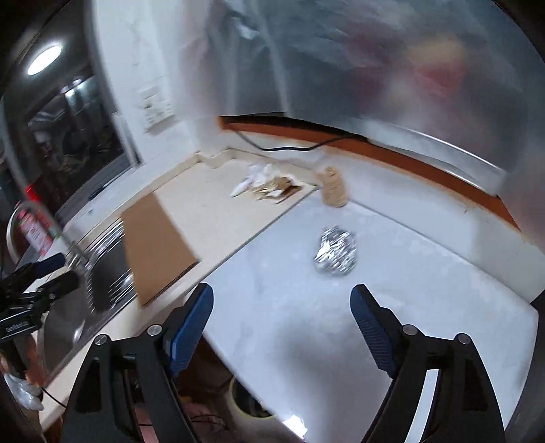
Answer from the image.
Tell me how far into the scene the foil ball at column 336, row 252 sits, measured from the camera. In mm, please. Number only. 349
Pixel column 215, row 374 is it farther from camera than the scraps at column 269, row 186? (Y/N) Y.
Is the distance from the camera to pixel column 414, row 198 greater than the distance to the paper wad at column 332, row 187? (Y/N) N.
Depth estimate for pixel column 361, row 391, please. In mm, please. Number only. 197
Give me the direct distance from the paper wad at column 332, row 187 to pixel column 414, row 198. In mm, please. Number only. 161
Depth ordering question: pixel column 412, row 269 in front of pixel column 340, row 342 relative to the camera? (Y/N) N.
